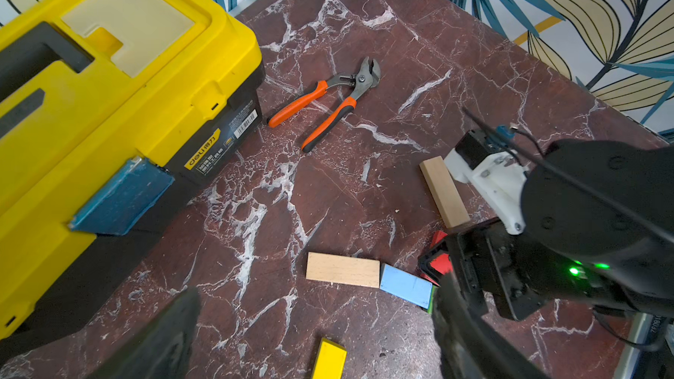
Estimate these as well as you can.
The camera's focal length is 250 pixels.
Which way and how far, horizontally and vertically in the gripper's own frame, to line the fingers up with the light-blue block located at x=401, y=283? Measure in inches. It's 4.2 in to the right and 7.2 in down in the gripper's frame.
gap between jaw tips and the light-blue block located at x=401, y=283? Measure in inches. The light-blue block located at x=401, y=283 is 10.1 in away.
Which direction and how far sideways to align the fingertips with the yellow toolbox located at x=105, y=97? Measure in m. 0.159 m to the left, approximately.
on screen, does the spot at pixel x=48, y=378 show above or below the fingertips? In the photo, the spot at pixel x=48, y=378 is below the fingertips.
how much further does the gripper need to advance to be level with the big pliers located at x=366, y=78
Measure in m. That'd be 0.351 m.
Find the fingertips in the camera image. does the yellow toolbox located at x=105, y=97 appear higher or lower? In the camera image, the yellow toolbox located at x=105, y=97 appears higher than the fingertips.
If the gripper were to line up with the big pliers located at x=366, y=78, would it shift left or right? Should be right.
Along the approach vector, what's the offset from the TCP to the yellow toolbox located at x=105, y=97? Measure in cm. About 12.8 cm.
